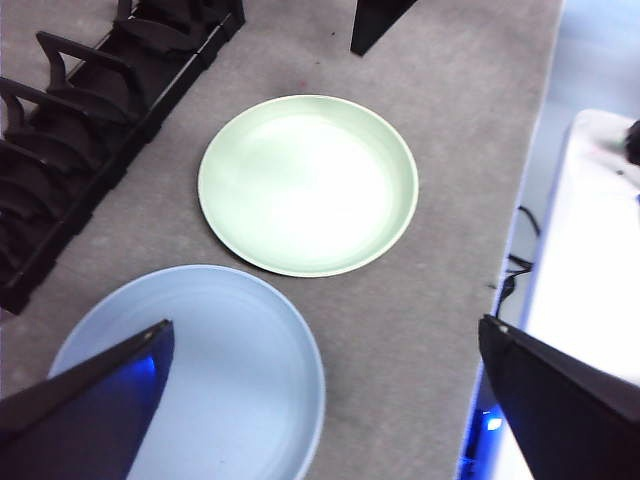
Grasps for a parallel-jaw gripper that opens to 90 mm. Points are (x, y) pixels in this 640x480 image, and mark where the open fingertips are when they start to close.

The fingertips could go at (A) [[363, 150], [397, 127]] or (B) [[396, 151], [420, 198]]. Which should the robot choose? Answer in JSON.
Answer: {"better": "A", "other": "too_narrow"}

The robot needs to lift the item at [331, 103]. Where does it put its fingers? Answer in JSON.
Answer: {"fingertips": [[273, 96], [307, 134]]}

